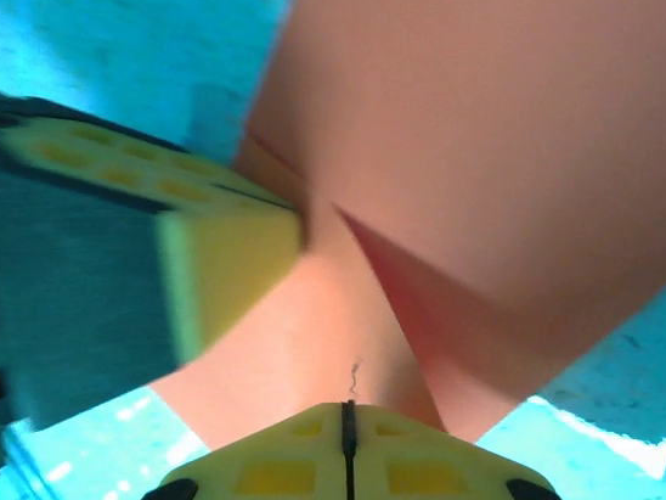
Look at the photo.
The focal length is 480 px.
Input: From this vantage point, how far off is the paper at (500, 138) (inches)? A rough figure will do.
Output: 3
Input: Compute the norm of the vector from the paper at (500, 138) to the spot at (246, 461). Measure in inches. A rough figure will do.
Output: 3
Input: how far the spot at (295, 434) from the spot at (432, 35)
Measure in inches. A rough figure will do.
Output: 3
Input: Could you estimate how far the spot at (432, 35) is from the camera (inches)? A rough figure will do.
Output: 4
